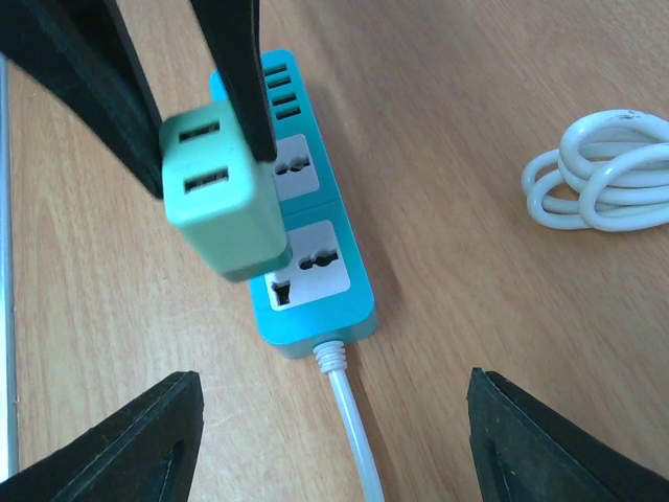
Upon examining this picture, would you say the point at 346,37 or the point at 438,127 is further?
the point at 346,37

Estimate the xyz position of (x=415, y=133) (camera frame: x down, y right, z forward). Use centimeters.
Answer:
(-6.4, 4.7, 22.9)

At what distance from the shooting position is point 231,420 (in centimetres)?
18.1

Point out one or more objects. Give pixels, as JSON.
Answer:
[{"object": "white cord", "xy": [350, 417]}]

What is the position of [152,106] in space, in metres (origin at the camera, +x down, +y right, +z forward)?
(-0.042, -0.053, 0.120)

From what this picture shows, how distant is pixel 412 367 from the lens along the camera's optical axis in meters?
0.181

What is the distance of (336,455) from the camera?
6.71 inches

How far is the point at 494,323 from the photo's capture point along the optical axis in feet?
0.603

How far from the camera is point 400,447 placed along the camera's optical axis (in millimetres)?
169

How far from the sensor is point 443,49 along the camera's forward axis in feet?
0.822

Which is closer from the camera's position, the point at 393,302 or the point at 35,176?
the point at 393,302

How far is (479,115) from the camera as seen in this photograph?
0.229m

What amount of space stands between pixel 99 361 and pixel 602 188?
0.799 feet

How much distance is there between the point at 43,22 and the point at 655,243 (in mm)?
239

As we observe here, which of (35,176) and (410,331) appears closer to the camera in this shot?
(410,331)

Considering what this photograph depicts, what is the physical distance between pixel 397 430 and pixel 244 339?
80mm

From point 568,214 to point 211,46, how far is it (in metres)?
0.172

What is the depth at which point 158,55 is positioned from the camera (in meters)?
0.279
